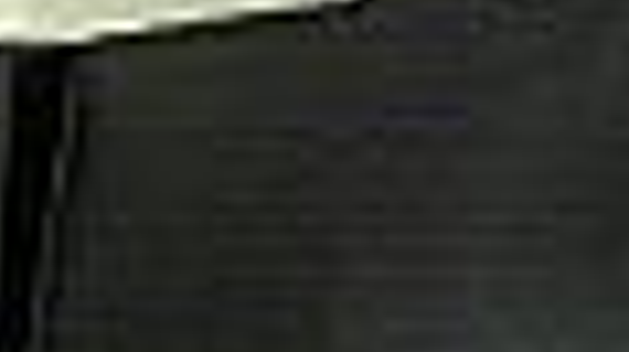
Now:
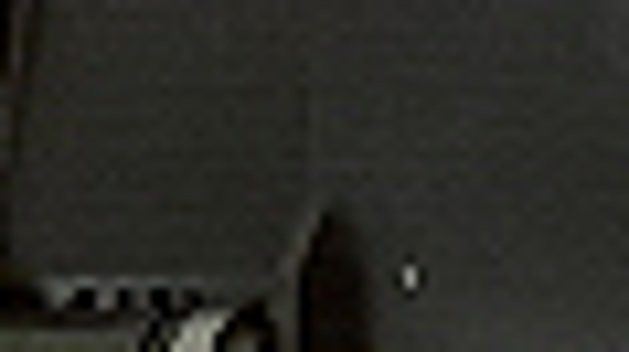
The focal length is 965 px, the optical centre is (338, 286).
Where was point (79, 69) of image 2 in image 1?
[116, 220]
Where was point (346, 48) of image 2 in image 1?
[366, 224]
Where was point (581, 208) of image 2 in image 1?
out of view
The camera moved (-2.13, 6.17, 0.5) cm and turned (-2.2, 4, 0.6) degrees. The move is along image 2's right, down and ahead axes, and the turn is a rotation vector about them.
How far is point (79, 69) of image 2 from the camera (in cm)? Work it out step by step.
Match in image 1: (116, 220)
Lens distortion: small
Without the rotation = (116, 220) rotated by (2.2, -4, -0.6) degrees = (42, 184)
Parallax in y = 184 - 69 = 115 px
Pixels from centre = 184 - 286 = -102 px
Depth = (focal length * move down - pixels from centre * move ahead) / parallax = (965 * 6.17 - (-102) * 0.5) / 115 = (5954.05 - (-51)) / 115 = 6005.05 / 115 = 52.2 cm
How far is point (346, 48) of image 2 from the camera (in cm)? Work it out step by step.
Match in image 1: (366, 224)
Lens distortion: small
Without the rotation = (366, 224) rotated by (2.2, -4, -0.6) degrees = (298, 187)
Parallax in y = 187 - 48 = 139 px
Pixels from centre = 187 - 286 = -99 px
Depth = (focal length * move down - pixels from centre * move ahead) / parallax = (965 * 6.17 - (-99) * 0.5) / 139 = (5954.05 - (-49.5)) / 139 = 6003.55 / 139 = 43.2 cm
